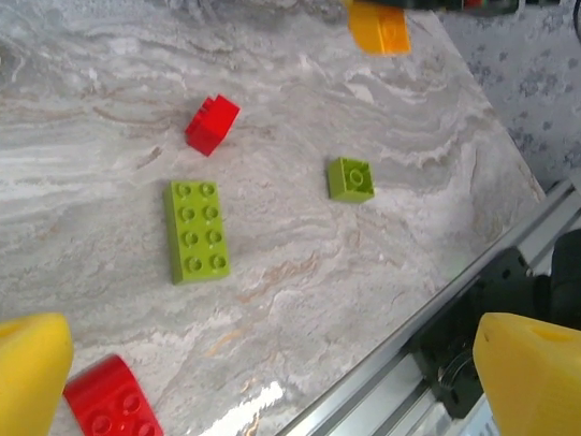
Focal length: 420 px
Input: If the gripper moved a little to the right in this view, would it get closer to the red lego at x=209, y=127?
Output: no
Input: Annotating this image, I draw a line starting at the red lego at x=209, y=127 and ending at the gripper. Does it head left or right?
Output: right
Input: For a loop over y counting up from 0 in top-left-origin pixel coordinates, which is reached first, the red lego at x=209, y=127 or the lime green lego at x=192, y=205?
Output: the red lego
